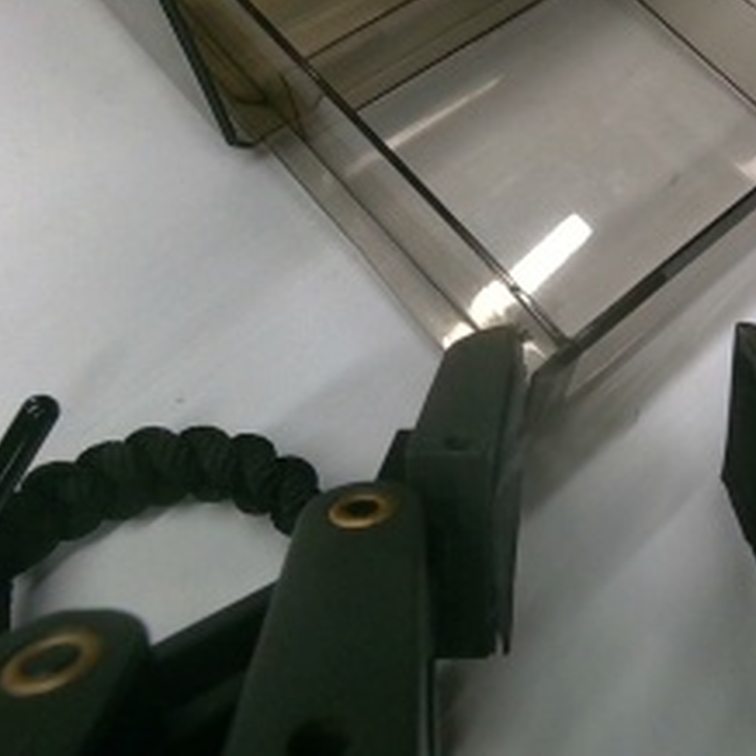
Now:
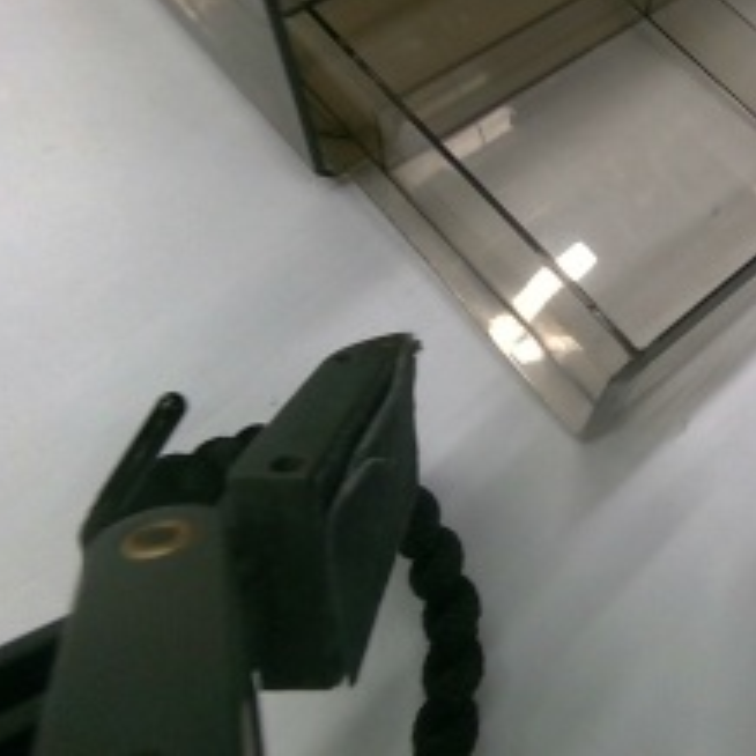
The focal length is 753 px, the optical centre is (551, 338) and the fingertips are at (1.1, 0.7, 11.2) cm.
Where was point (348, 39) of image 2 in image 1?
out of view
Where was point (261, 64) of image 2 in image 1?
[155, 20]
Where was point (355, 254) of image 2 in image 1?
[275, 233]
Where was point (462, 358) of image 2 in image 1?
[393, 347]
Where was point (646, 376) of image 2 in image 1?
[586, 364]
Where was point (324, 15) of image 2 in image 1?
out of view
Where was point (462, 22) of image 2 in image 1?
out of view
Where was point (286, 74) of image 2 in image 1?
[174, 30]
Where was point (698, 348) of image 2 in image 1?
[653, 330]
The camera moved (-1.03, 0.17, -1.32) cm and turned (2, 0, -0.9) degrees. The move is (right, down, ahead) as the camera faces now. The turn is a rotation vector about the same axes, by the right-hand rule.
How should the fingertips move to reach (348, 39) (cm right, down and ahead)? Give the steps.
In image 1: out of view, so can't triangulate
Depth ≈ 12.7 cm
Right of the camera = (x - centre x) * depth / focal length = (348 - 551) * 12.7 / 753 = -3.4 cm
Down from the camera = (y - centre y) * depth / focal length = (39 - 338) * 12.7 / 753 = -5.0 cm
Offset = (right, down, depth) - fingertips = (-3.4, -5.0, 12.7) - (1.1, 0.7, 11.2) = (-4.5, -5.7, 1.5) cm
Between the fingers? no
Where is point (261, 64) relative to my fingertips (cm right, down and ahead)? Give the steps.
In image 1: (155, 20)
Lens distortion: small
Corrected for the turn = (155, 20) rotated by (-2, 0, 0.9) degrees = (165, 44)
Parallax in x = 165 - 261 = -96 px
Pixels from centre = 165 - 551 = -386 px
Depth = (focal length * move right - pixels from centre * move ahead) / parallax = (753 * (-1.03) - (-386) * (-1.32)) / (-96) = (-775.59 - 509.52) / (-96) = -1285.11 / (-96) = 13.4 cm
Right of the camera = (x - centre x) * depth / focal length = (261 - 551) * 13.4 / 753 = -5.2 cm
Down from the camera = (y - centre y) * depth / focal length = (64 - 338) * 13.4 / 753 = -4.9 cm
Offset = (right, down, depth) - fingertips = (-5.2, -4.9, 13.4) - (1.1, 0.7, 11.2) = (-6.3, -5.6, 2.2) cm
Between the fingers? no
